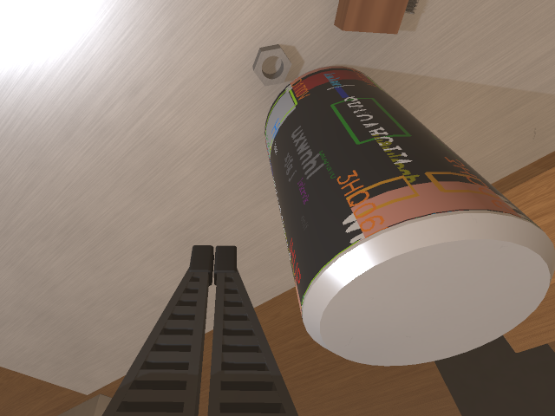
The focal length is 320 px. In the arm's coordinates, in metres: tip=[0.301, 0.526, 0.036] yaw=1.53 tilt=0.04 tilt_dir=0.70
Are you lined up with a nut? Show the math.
Nut: pixel (279, 73)
Going straight down, the gripper lands at: (217, 182)
Gap right in the image ≈ 0.032 m
Gap up in the image ≈ 0.069 m
Image right, in the arm's axes = (cos(yaw), sin(yaw)) = (cos(1.53), sin(1.53)) = (0.041, 0.999)
Image up, in the arm's axes = (-sin(yaw), cos(yaw)) = (-0.999, 0.041)
Move = gap right × image right + gap up × image up = 0.032 × (0.041, 0.999) + 0.069 × (-0.999, 0.041) = (-0.068, 0.035) m
Target = tip + move = (0.301, 0.526) + (-0.068, 0.035) = (0.233, 0.561) m
Length of the move = √((-0.068)² + 0.035²) = 0.076 m
Lined up (within 0.02 m)? 0.076 ≥ 0.02, so no
